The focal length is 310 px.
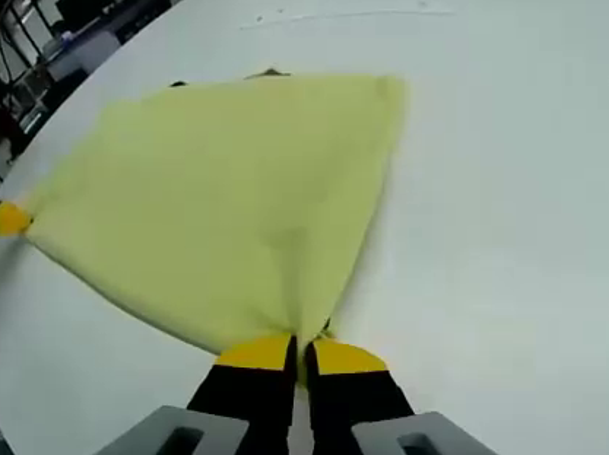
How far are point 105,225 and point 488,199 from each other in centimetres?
24.7

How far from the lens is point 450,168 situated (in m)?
0.158

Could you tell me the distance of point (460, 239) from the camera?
0.445 feet

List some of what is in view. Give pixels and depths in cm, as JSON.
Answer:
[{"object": "garment", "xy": [235, 196], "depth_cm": 17.3}]

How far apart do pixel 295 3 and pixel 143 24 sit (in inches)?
78.55

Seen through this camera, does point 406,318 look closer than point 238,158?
Yes

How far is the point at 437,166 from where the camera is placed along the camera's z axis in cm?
16.1

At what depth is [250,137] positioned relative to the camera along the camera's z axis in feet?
0.647

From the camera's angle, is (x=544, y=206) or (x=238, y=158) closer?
(x=544, y=206)

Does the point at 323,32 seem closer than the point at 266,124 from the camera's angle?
No

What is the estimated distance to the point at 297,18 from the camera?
335 mm

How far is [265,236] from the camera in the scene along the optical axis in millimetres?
152

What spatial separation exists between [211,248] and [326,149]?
8.6 cm

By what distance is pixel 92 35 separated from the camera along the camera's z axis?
4.690 feet

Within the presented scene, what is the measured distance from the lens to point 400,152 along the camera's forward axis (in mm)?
173

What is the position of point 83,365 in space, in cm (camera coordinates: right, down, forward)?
(-13.9, 9.3, 14.6)

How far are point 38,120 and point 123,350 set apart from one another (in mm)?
4291

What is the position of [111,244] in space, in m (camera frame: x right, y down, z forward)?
(-0.130, 0.014, 0.179)
